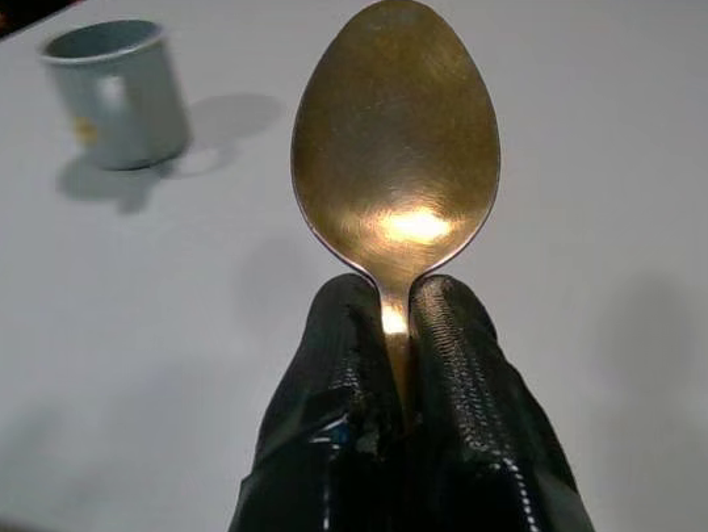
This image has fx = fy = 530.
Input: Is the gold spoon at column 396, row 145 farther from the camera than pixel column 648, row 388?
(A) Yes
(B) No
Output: B
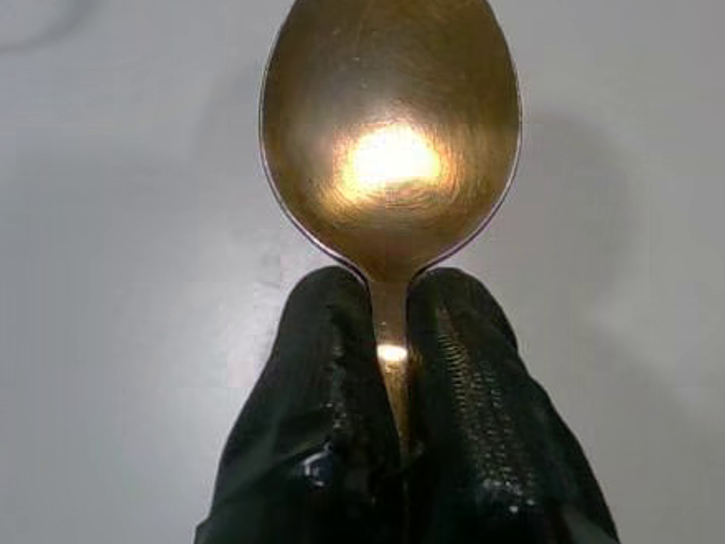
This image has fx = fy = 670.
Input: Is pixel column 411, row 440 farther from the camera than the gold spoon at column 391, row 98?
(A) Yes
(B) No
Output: B
